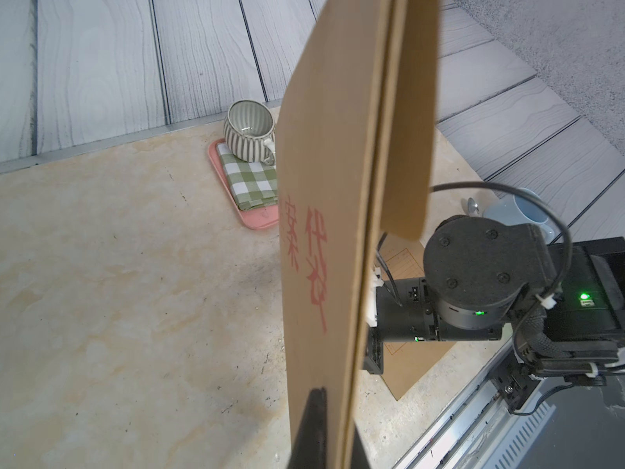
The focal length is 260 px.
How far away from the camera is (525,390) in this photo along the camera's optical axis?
451 millimetres

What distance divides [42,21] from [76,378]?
18.30 inches

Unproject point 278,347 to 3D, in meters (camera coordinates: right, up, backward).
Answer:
(-0.054, -0.170, -0.412)

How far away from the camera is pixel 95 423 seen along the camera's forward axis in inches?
12.92

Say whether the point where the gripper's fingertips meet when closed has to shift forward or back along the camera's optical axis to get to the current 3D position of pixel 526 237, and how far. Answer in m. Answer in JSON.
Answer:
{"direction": "forward", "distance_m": 0.064}

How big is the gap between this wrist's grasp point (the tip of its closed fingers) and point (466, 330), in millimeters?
166

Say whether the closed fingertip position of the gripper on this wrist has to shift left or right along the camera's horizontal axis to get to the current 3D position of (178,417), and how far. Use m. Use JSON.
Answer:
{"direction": "left", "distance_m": 0.184}

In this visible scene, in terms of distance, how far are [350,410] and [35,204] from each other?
23.58 inches

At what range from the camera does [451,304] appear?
0.159 meters

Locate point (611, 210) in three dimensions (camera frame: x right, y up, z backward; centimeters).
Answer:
(66.9, 5.2, -57.1)

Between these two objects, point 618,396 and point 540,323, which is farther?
point 618,396

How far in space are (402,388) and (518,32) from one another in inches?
30.02

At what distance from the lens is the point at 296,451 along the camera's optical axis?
6.3 centimetres

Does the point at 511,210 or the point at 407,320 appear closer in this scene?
the point at 407,320

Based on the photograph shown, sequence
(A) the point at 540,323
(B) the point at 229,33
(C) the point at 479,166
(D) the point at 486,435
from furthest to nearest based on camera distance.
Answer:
(C) the point at 479,166
(B) the point at 229,33
(D) the point at 486,435
(A) the point at 540,323

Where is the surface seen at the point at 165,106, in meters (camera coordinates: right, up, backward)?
(-0.294, 0.239, -0.550)

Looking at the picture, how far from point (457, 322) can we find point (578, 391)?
581 mm

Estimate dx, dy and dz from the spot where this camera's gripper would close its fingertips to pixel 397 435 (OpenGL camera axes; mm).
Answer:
(129, -237, -296)

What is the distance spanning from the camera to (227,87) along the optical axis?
0.603 metres

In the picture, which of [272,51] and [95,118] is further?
[272,51]

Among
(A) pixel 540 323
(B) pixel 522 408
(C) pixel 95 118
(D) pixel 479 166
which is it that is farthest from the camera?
(D) pixel 479 166

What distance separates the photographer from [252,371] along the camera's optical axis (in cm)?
38.9

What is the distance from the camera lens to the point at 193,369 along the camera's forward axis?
1.234 feet

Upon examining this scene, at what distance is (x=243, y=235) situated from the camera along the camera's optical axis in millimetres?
487

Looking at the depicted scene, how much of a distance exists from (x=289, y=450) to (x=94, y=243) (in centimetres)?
42.3

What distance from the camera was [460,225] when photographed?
0.551ft

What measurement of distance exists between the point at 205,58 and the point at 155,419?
1.947 feet
